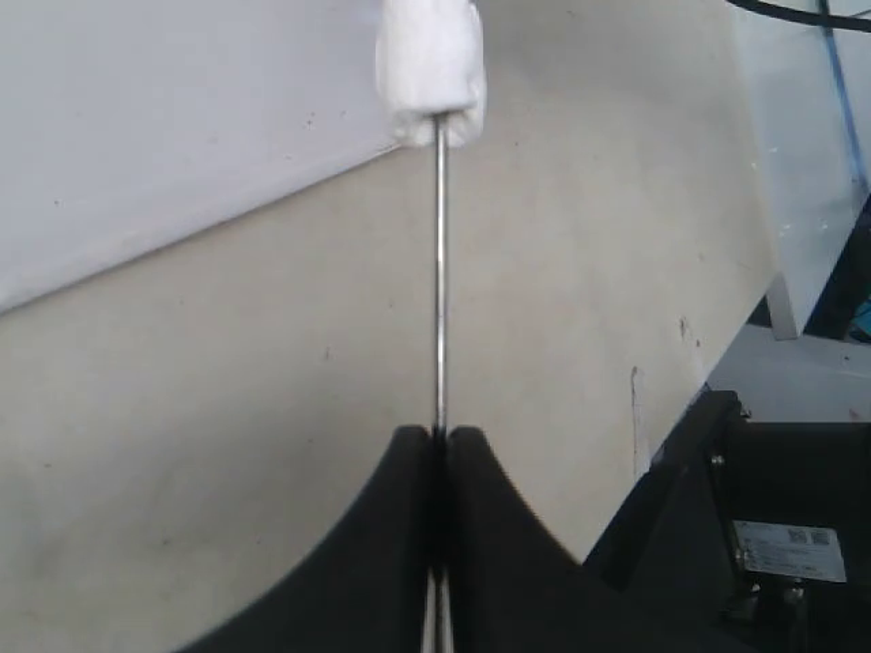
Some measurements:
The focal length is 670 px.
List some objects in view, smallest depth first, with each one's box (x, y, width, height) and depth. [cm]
white board: [0, 0, 391, 310], 19.1 cm
white board: [734, 10, 133, 329], 99.9 cm

